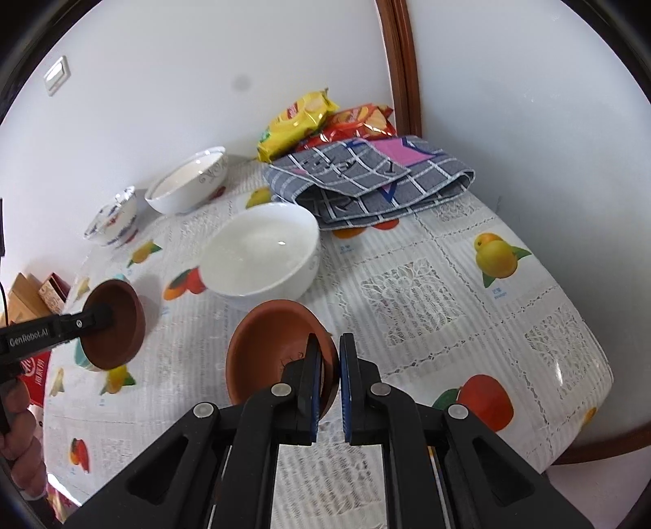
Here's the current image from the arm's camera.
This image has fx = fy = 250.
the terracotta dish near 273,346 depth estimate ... 12.9 centimetres
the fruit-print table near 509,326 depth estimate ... 18.5 centimetres
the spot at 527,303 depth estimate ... 19.2 centimetres
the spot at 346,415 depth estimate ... 7.3 centimetres
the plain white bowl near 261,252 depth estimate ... 27.1 centimetres
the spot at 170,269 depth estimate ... 32.7 centimetres
